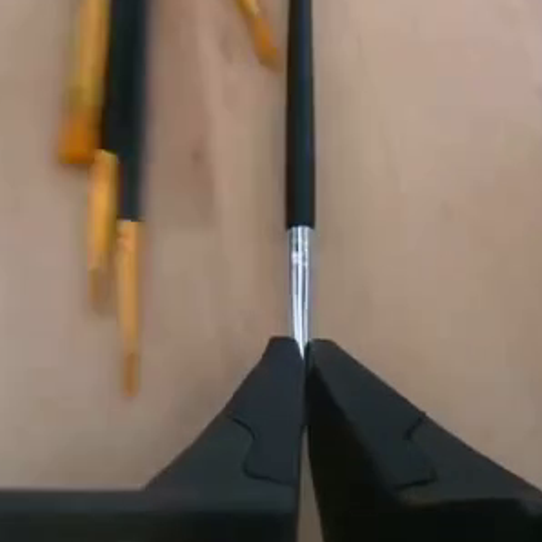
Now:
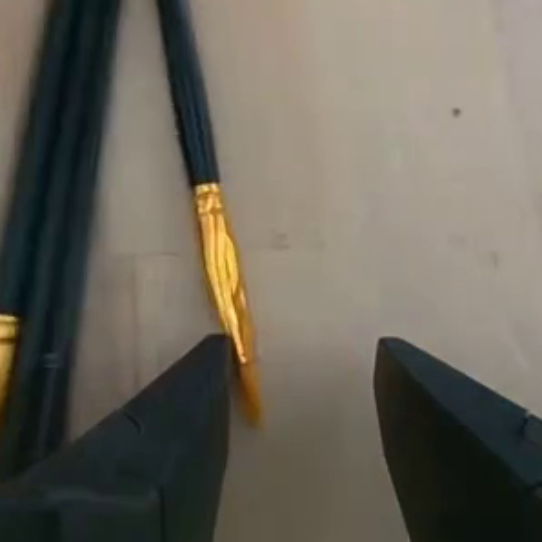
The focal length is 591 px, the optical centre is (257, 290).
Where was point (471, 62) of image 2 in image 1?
out of view
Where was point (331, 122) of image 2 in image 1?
out of view
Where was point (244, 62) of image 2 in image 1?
out of view
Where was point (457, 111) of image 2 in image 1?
out of view
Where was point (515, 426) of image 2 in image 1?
on the gripper
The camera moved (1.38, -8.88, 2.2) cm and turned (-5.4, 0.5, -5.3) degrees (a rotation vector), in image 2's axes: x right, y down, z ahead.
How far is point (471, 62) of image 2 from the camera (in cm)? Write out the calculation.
Same point in image 1: out of view, so can't triangulate
Depth ≈ 13.5 cm
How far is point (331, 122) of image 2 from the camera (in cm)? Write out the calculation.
Same point in image 1: out of view, so can't triangulate
Depth ≈ 12.7 cm
